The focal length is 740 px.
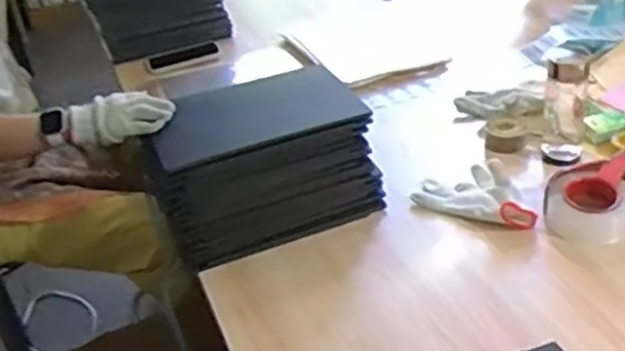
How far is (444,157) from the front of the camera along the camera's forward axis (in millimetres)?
1293

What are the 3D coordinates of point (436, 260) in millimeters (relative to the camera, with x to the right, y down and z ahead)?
(180, 124, 1073)

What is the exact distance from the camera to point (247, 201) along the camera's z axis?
1.11m

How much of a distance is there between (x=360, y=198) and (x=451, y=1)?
0.97 metres

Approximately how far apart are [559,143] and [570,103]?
9.1cm

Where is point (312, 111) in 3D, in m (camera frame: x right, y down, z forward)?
(0.001, -0.106, 1.244)

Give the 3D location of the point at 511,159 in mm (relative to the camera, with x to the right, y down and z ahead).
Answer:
(346, -28, 1280)

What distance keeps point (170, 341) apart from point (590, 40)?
1.07 m

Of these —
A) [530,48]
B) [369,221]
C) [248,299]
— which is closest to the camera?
[248,299]

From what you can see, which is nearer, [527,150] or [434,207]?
[434,207]

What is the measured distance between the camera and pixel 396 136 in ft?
4.45

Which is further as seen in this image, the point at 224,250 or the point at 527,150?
the point at 527,150

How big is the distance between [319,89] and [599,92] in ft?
1.79

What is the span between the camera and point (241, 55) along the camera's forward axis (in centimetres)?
175.8

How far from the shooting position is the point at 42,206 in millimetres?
1412

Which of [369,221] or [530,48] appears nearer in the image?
[369,221]

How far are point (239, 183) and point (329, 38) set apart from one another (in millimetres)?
826

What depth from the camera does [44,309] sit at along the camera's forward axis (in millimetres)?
1977

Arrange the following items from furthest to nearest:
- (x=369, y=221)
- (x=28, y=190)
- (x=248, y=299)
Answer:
(x=28, y=190) > (x=369, y=221) > (x=248, y=299)

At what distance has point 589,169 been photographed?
1128mm

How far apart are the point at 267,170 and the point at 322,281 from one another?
0.18 metres

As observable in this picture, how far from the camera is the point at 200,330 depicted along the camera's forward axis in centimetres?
153.3

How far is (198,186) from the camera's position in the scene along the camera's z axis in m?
1.08
